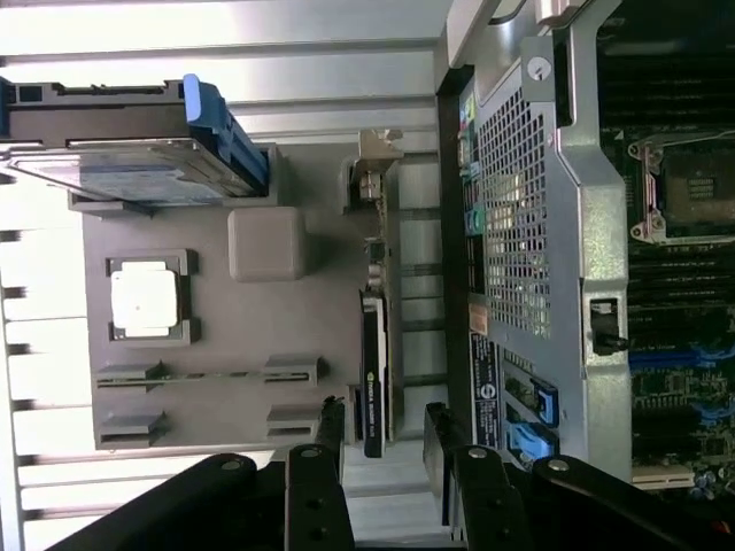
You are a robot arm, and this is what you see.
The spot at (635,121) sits 12.0 inches from the camera.
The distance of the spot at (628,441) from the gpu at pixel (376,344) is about 4.9 inches.
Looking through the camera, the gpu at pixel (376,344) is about 9.6 inches away.
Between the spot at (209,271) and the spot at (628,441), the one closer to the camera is the spot at (628,441).
